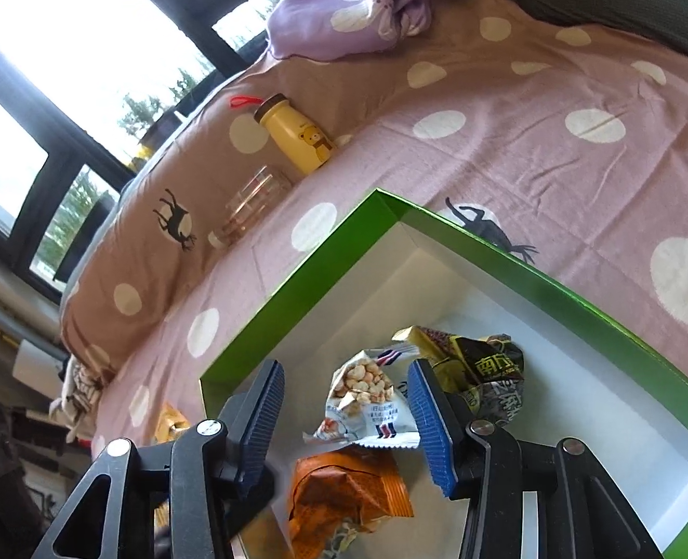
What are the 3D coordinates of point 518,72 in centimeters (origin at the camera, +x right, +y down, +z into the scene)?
(24.0, -28.7, 32.7)

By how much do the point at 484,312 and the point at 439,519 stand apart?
133 millimetres

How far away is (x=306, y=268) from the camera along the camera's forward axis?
0.728 ft

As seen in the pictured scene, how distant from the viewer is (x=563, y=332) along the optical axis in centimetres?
13.2

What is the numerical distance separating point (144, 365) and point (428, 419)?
0.534m

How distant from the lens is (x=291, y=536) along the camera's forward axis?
13.0 centimetres

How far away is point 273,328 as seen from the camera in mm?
232

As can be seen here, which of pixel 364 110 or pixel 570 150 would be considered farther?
pixel 364 110

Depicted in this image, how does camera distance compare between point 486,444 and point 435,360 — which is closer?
point 486,444

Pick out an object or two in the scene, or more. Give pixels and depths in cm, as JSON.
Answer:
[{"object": "green box", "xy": [298, 282], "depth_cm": 22.4}, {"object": "yellow-black packet", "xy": [475, 370], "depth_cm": 13.6}, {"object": "orange packet", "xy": [345, 500], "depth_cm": 13.7}, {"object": "white peanut packet", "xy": [368, 407], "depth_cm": 16.2}]

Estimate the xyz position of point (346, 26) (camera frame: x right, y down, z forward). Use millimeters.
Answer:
(3, -361, 354)

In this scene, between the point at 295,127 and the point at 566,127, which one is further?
the point at 295,127

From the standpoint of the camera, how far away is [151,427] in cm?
35.4

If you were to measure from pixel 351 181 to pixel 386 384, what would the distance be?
27.5 centimetres

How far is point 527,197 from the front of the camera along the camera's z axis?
222 millimetres

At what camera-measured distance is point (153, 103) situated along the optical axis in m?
0.913

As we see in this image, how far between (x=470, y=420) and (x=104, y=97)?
1360 millimetres

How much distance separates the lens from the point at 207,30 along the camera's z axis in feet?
2.560
